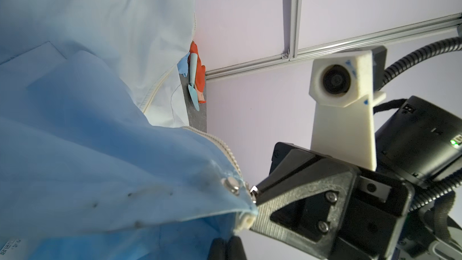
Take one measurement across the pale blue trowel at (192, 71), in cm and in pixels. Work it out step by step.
Real size ≈ 17.7 cm
Endpoints: (192, 53), (193, 104)
Size in pixels = √((193 - 192)² + (104 - 53)²) = 51 px
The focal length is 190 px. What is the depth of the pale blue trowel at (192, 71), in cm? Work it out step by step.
Distance = focal length · real size / size in pixels = 190 · 17.7 / 51 = 65.9 cm
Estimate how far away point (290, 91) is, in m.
0.796
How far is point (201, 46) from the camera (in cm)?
76.4
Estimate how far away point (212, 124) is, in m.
0.873
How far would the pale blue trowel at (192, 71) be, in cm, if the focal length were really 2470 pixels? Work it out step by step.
Distance = focal length · real size / size in pixels = 2470 · 17.7 / 51 = 857.2 cm
